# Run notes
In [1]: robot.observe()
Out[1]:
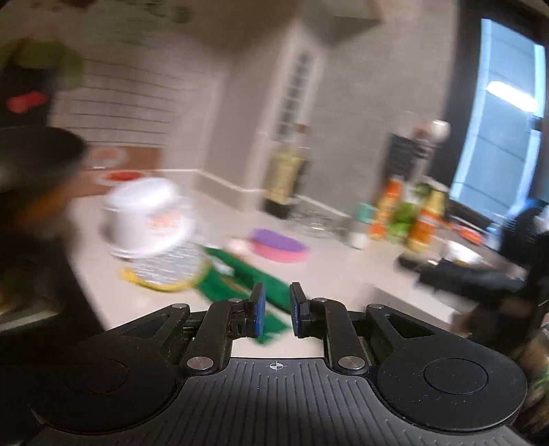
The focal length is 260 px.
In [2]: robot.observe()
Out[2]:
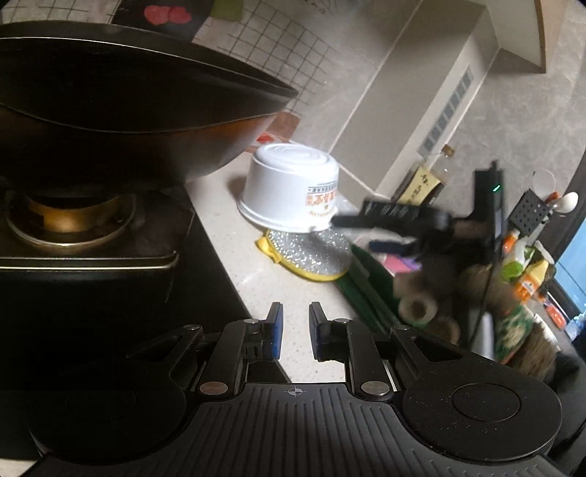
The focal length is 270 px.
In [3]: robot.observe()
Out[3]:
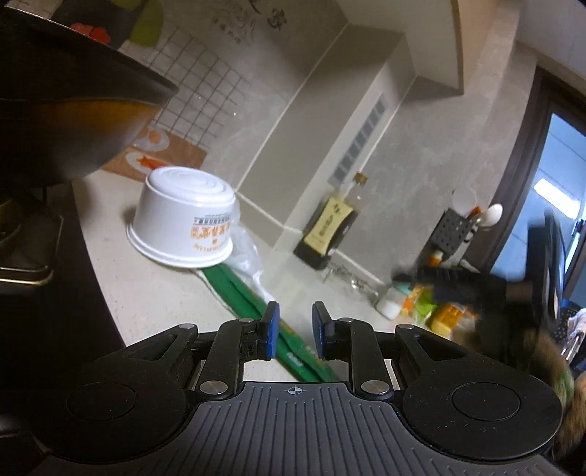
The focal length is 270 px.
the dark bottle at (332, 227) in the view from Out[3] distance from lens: 65.3 cm
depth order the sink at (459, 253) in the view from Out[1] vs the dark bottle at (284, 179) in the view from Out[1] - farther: the sink
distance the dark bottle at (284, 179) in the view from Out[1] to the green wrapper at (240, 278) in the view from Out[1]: 38.1 cm
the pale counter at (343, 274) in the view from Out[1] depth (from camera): 50.3 cm
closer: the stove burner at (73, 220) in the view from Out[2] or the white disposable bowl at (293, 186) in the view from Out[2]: the stove burner
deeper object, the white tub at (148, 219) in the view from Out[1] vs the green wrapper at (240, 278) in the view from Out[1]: the green wrapper
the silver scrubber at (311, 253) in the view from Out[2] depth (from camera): 31.8 cm
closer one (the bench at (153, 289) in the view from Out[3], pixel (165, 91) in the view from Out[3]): pixel (165, 91) in the view from Out[3]
